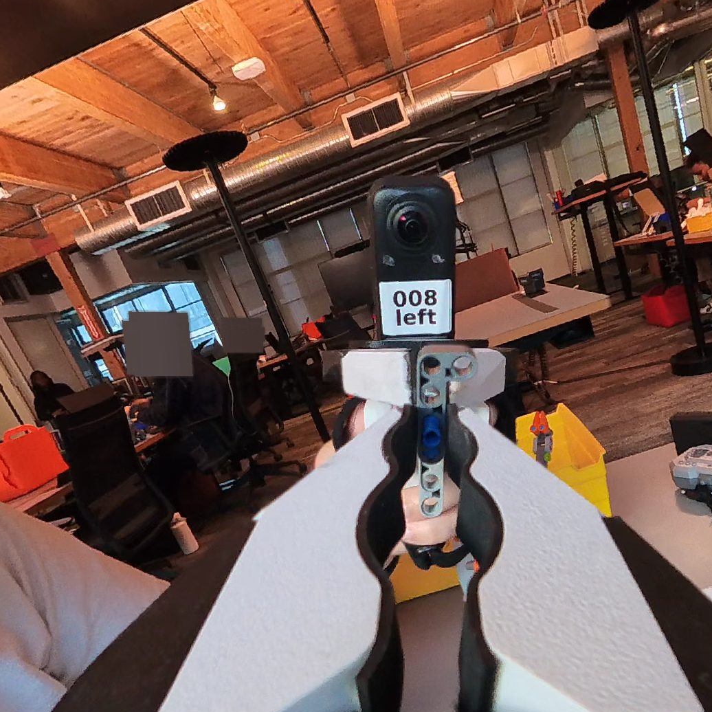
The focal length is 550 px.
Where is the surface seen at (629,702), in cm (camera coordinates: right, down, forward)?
(3.2, 4.1, 5.5)

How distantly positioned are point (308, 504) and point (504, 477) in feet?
0.12

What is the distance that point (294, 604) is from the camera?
2.99 inches

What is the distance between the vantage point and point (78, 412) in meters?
2.47

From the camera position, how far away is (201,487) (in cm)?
382.3

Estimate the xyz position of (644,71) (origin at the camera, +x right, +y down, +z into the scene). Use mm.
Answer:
(1504, -1427, 2954)

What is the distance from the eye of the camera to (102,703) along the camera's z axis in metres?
0.07

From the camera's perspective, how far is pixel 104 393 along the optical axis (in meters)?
2.71

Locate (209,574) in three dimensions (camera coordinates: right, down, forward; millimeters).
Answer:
(-22, 34, 83)

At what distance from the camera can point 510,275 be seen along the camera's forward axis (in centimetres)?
297.6

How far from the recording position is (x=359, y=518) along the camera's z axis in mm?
92

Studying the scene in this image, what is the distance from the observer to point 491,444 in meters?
0.11

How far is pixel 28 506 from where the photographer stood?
254.2cm
